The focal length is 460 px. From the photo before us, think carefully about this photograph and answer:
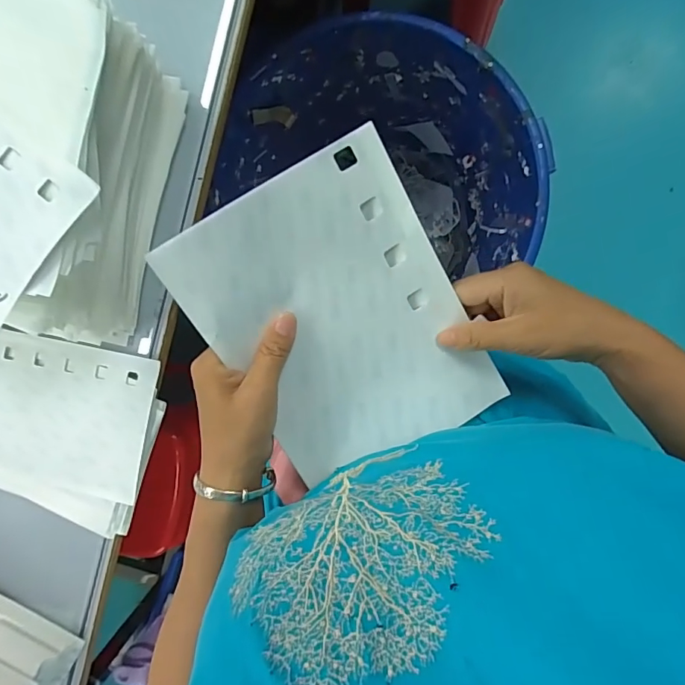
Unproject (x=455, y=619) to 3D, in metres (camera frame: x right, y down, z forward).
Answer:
(0.048, 0.118, 0.194)

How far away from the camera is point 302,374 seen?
0.337m

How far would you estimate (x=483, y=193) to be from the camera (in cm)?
88.3

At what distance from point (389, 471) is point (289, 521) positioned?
6.8 centimetres

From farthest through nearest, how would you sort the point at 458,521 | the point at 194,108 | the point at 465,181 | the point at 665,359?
the point at 465,181 → the point at 194,108 → the point at 665,359 → the point at 458,521

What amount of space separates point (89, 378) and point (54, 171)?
0.252 meters

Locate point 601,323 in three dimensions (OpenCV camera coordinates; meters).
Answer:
(0.172, -0.013, 0.303)

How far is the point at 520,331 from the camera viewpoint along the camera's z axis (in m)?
0.320

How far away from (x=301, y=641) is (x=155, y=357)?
0.396 m

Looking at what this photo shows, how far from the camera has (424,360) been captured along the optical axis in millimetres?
350

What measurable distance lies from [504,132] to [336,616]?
2.403 feet

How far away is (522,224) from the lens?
0.715m

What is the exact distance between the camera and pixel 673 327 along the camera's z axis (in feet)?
4.705

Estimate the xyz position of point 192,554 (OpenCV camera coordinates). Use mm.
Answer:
(-105, 147, 317)

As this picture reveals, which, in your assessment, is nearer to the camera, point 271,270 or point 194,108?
point 271,270

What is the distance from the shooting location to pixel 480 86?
27.41 inches

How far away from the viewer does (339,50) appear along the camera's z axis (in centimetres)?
71.6

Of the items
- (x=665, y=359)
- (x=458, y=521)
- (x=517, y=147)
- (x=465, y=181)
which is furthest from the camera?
(x=465, y=181)

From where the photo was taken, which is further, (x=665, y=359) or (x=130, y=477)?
(x=130, y=477)

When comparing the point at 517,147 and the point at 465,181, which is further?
the point at 465,181

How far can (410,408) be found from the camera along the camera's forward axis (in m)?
0.353

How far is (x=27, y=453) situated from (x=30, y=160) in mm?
333

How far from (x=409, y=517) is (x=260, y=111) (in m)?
0.740
